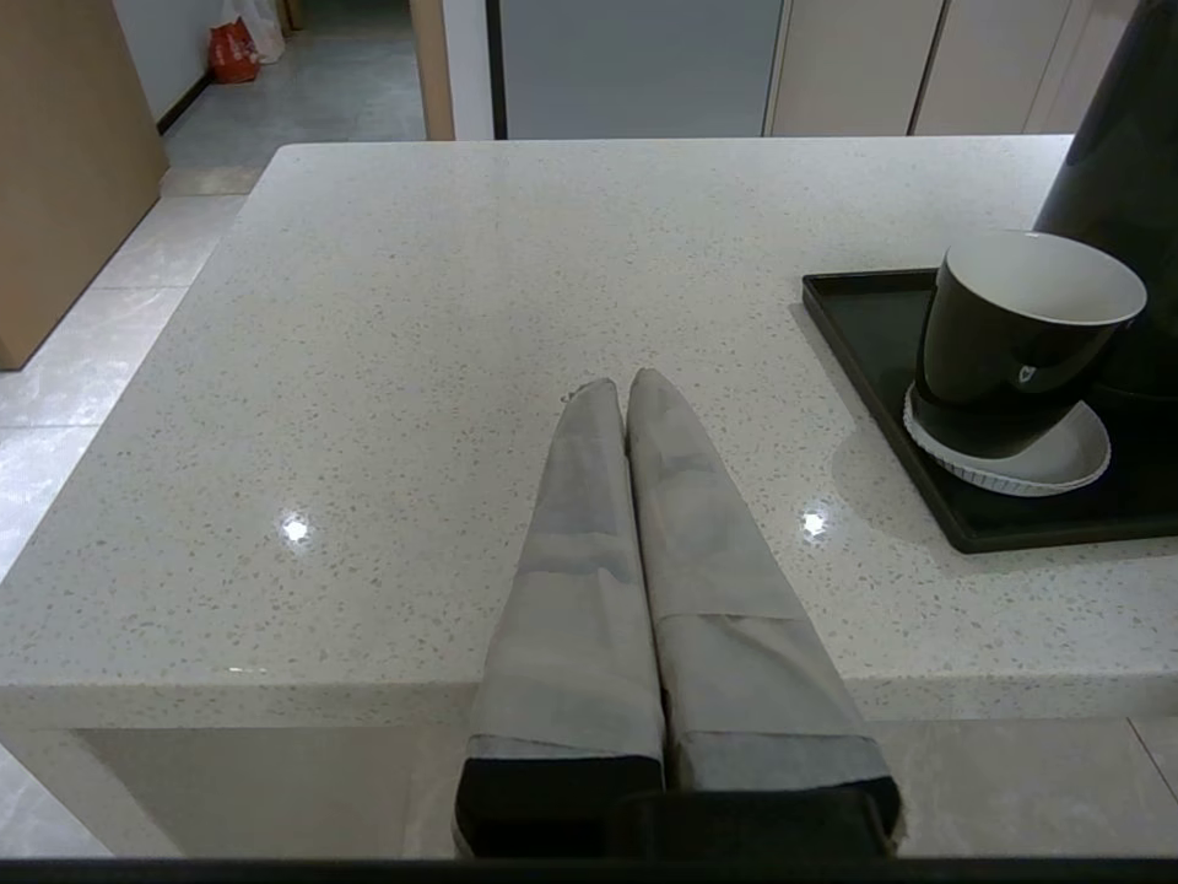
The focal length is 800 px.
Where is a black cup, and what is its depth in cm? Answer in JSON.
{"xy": [1025, 329], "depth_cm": 36.3}
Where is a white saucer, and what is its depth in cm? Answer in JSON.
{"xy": [1064, 462], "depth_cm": 42.0}
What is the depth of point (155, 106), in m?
2.963
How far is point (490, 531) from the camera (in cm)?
40.1
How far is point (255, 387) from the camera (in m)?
0.485
